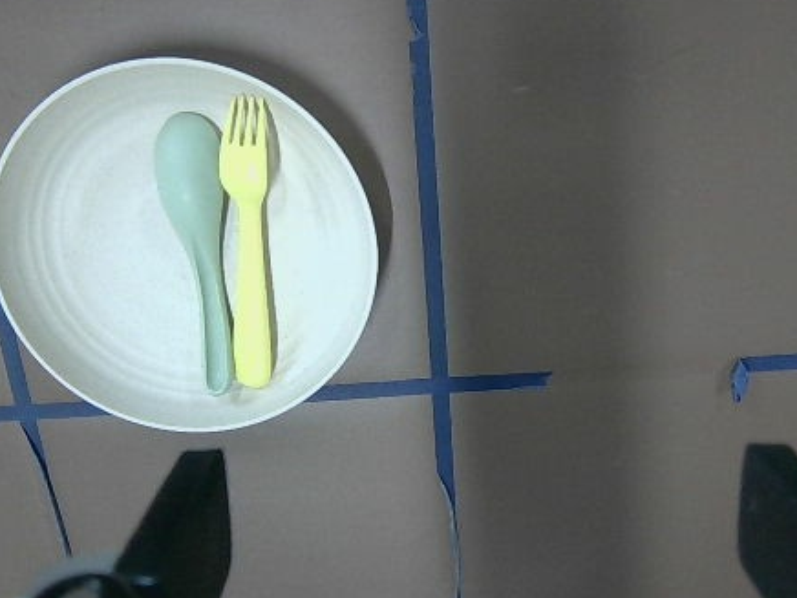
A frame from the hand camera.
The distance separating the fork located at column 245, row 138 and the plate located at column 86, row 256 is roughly 11.6 centimetres.
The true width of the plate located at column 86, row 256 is 19.9 centimetres.
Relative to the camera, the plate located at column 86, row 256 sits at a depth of 46.0 centimetres.
